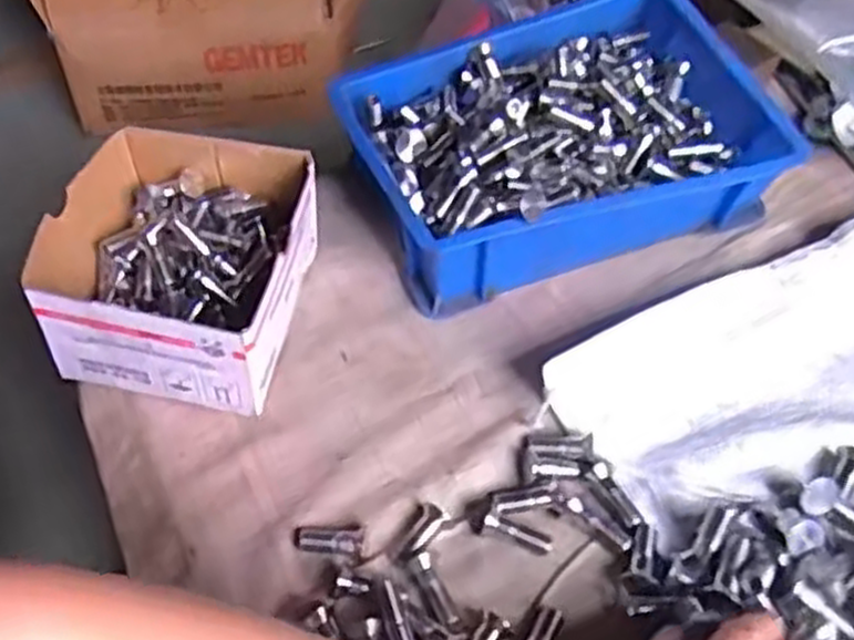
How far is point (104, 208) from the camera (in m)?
0.494
